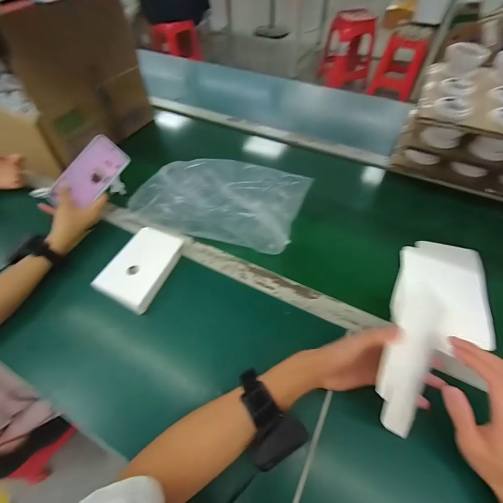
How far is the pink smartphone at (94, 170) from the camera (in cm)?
53.6
